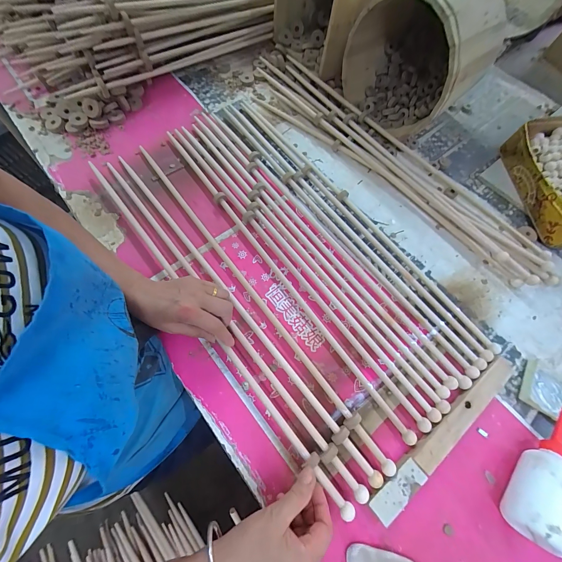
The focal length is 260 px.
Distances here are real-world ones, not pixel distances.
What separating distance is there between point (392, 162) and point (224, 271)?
1.358 ft

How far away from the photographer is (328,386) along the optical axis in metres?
0.387

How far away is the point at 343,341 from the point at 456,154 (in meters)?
0.507

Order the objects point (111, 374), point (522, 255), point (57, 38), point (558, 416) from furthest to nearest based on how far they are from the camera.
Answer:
point (57, 38) → point (522, 255) → point (558, 416) → point (111, 374)

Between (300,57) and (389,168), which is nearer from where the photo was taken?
(389,168)

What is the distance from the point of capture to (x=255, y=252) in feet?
1.531

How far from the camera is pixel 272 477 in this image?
0.342 m

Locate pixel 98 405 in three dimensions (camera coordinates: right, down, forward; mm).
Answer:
(-157, 108, 223)

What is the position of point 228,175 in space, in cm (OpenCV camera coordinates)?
(-10.7, -21.4, 52.2)

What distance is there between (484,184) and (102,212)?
76.7cm

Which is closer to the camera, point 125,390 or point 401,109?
point 125,390

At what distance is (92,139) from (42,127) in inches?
4.48

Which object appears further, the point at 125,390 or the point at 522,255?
the point at 522,255

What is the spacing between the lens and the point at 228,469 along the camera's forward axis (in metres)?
0.767

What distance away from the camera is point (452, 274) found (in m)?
0.466

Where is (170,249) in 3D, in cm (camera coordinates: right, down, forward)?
(-19.5, -5.5, 45.5)

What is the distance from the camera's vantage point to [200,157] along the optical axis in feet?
1.758

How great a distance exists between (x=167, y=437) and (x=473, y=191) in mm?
719

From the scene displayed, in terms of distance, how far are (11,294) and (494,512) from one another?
0.577 m

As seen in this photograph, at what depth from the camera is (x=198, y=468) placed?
2.493 feet

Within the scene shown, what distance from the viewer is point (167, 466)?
2.459 feet

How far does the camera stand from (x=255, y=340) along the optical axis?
1.341 feet

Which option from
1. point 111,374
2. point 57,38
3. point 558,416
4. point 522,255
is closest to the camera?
point 111,374
